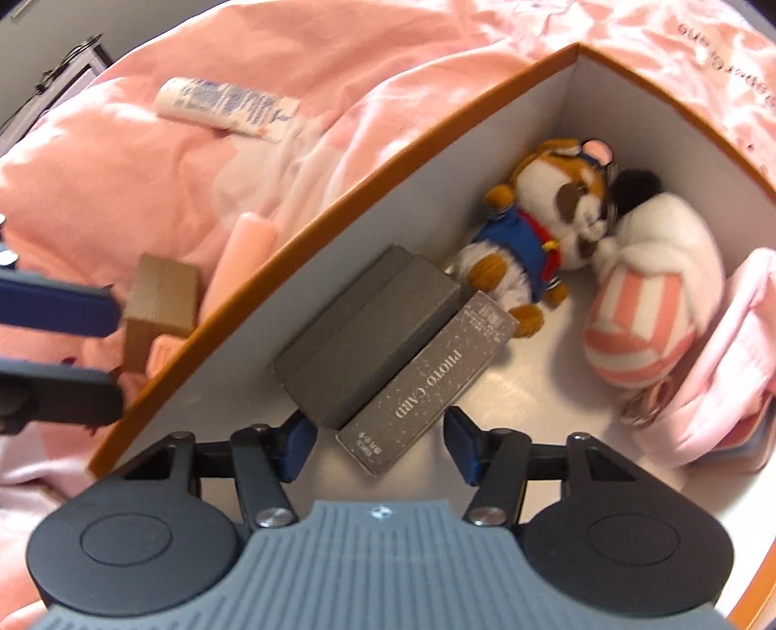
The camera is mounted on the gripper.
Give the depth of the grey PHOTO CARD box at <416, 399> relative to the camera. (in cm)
13.7 cm
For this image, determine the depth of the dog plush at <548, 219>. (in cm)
16.6 cm
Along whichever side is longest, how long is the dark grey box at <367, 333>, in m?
0.071 m
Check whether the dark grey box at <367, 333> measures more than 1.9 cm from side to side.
yes
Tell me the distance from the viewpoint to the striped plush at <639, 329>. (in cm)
12.6 cm
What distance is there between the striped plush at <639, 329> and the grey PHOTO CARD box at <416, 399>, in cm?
10.0 cm
